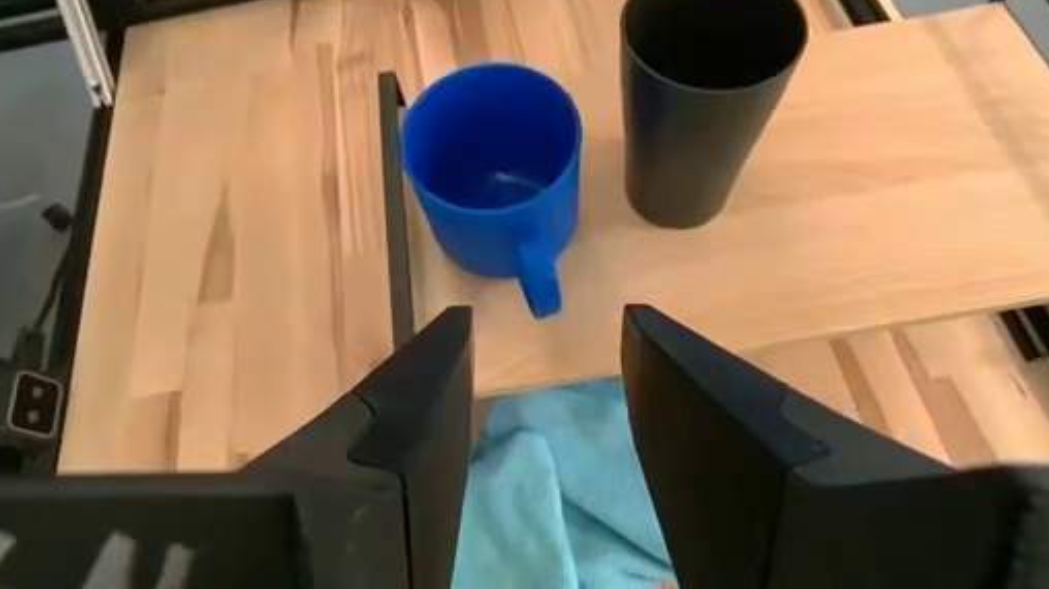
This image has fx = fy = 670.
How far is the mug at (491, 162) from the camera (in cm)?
35.1
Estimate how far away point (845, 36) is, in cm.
43.6
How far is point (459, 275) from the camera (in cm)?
38.3
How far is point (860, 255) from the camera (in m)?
0.364
